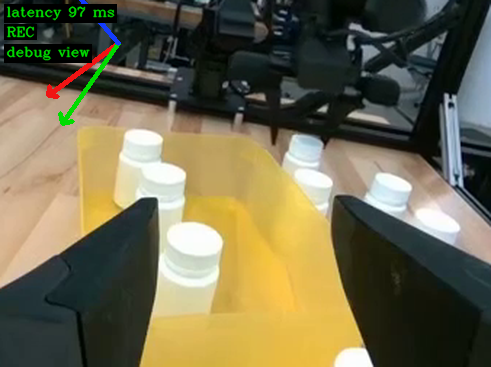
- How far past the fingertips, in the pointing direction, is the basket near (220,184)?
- That'd be 35.3cm.
